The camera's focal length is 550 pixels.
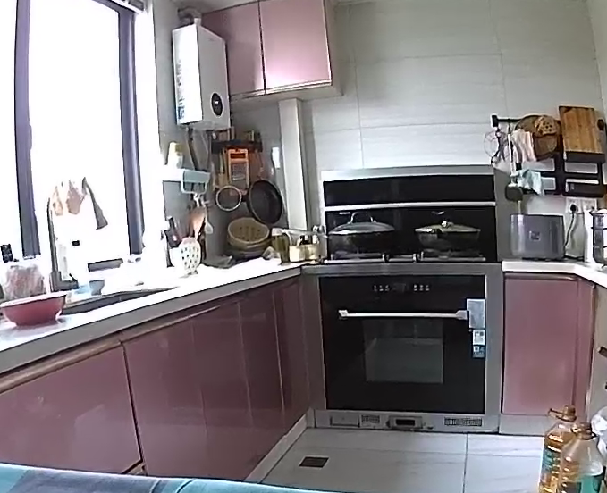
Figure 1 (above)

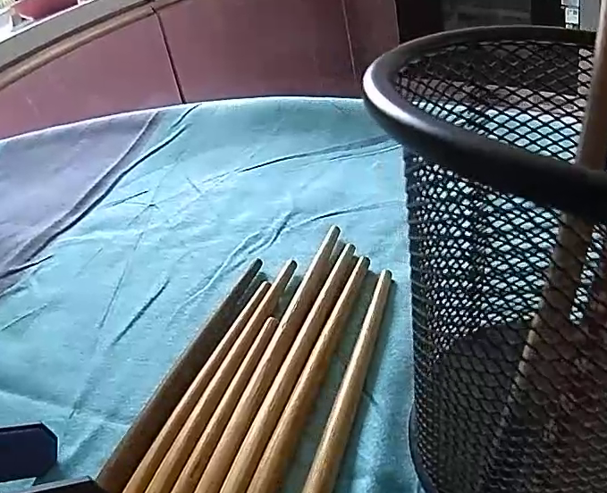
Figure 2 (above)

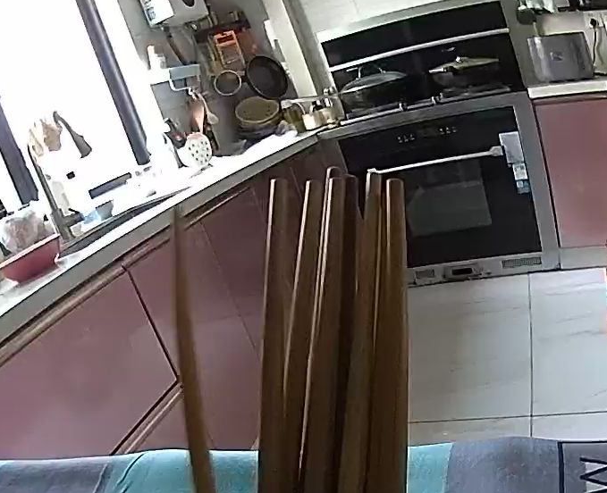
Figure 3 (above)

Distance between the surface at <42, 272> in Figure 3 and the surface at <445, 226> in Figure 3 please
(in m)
Approx. 1.71 meters.
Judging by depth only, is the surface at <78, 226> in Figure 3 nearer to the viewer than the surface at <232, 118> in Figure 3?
Yes.
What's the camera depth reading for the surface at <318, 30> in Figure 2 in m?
Approx. 1.82 meters.
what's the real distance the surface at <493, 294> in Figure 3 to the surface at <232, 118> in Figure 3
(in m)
Approx. 1.54 meters.
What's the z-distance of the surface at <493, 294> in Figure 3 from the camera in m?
Approx. 2.21 meters.
